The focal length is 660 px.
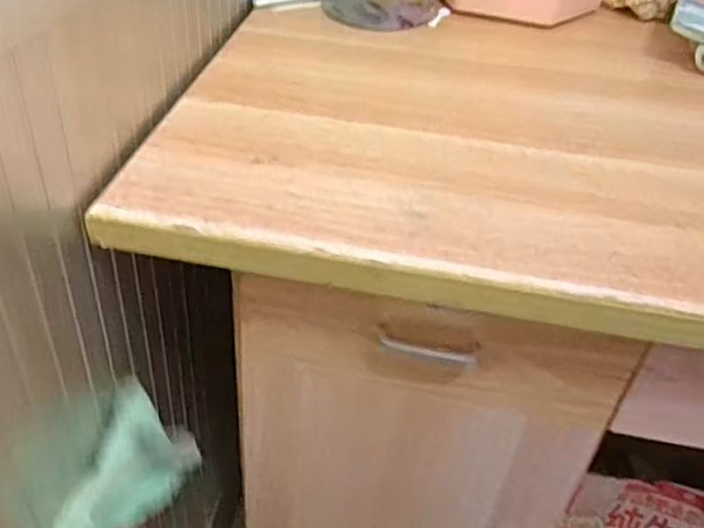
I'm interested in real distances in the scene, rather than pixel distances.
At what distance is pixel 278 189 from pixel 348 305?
0.096m

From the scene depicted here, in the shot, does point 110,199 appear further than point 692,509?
No

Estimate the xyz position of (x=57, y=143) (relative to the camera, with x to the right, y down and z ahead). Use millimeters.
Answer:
(-166, -68, 361)

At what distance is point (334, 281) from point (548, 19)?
446mm

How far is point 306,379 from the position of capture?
0.516 m

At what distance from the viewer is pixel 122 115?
0.441 meters

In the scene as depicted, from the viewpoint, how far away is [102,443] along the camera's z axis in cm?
48.5

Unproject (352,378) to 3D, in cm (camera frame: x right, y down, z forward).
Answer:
(0.0, 8.5, 50.3)

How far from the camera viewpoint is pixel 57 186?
370 mm

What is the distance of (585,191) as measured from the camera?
1.495 feet

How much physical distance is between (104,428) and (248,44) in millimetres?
356

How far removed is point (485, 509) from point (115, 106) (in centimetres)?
44.4

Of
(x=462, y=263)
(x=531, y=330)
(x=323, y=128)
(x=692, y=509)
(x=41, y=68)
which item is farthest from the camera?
(x=692, y=509)

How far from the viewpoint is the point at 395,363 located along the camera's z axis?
1.603 feet

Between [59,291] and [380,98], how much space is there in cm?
29.8

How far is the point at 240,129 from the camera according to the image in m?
0.483

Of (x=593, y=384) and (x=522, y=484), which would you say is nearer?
(x=593, y=384)

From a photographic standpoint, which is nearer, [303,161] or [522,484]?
[303,161]

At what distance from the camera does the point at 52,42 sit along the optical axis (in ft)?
1.109

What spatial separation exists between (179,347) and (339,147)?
0.290 metres

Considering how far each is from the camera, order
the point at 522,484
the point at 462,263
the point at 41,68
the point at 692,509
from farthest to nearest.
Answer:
the point at 692,509, the point at 522,484, the point at 462,263, the point at 41,68

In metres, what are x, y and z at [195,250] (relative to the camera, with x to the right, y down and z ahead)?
(-0.095, -0.008, 0.394)

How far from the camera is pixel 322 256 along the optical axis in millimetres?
389
